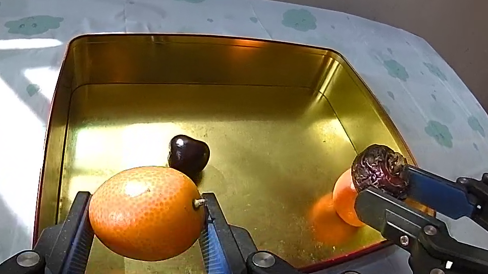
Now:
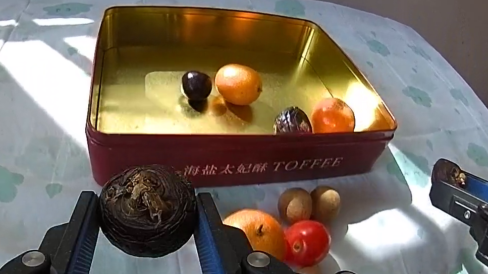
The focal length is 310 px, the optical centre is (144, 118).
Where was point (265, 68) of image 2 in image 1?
[273, 109]
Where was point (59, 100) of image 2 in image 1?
[11, 170]
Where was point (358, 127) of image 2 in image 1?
hidden
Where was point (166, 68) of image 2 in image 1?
[150, 118]
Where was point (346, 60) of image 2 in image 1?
[379, 111]
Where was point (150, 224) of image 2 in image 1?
moved
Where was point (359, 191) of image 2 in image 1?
out of view
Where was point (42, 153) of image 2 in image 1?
out of view
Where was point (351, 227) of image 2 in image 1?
out of view
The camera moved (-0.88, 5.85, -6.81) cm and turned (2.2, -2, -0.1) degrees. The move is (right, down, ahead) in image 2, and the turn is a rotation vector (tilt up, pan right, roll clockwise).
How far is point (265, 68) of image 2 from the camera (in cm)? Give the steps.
Match in image 1: (273, 109)
Lens distortion: too large to triangulate
Depth ≈ 31.1 cm
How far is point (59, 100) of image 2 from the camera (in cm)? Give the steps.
Match in image 1: (11, 170)
Lens distortion: too large to triangulate
Depth ≈ 26.5 cm
